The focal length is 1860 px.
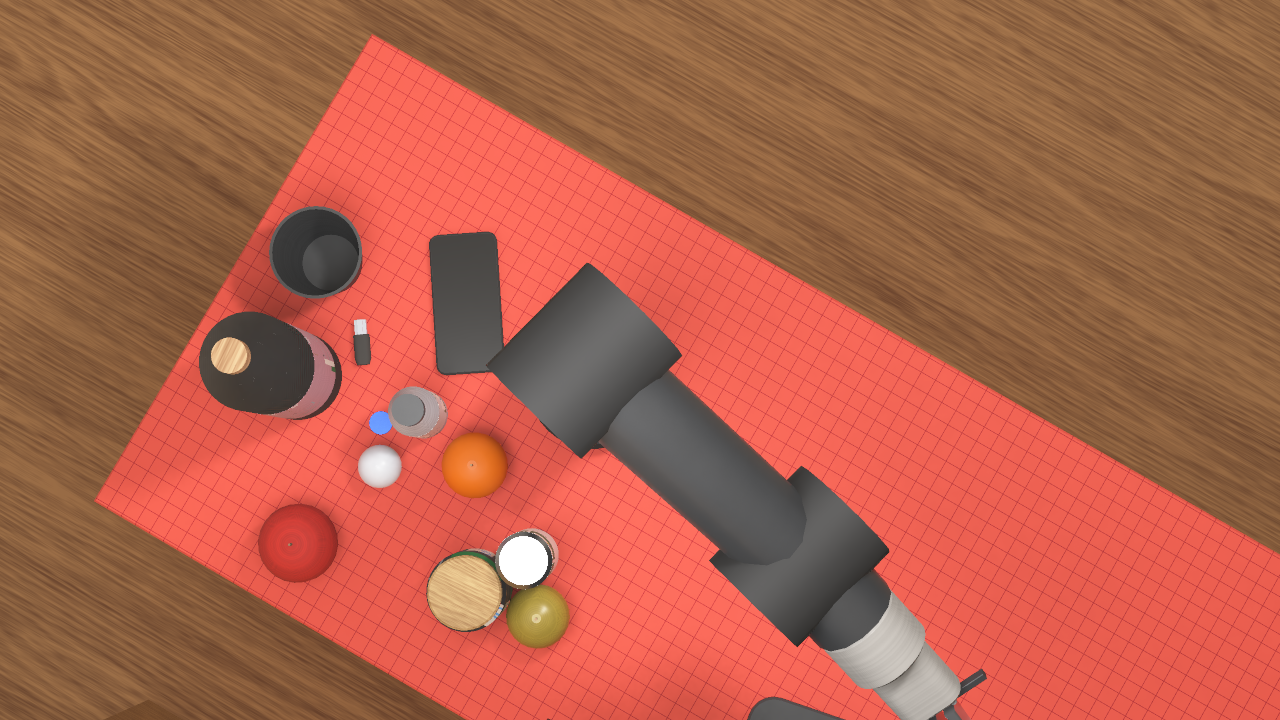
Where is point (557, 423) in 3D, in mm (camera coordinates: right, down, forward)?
(-57, 44, 1283)

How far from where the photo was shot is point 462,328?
6.091ft

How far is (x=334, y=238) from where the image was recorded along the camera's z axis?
1.867 m

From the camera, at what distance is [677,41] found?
2830 mm

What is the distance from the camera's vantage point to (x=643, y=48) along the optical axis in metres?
2.829

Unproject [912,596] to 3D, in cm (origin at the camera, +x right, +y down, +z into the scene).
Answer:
(27.1, 23.5, 184.7)

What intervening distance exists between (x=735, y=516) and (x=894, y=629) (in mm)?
173

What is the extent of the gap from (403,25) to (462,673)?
4.260 ft

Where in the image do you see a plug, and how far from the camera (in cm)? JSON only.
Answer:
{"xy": [361, 343], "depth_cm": 185.2}

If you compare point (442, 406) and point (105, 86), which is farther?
point (105, 86)

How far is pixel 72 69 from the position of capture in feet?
9.282

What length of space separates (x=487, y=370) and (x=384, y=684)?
105.4 centimetres

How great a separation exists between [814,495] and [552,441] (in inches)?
19.70

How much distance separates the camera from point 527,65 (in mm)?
2828

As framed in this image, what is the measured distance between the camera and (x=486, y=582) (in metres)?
1.738

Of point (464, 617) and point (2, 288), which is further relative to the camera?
point (2, 288)

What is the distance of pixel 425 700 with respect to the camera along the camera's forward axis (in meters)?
2.767

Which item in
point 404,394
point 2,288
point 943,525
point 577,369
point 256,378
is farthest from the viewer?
point 2,288
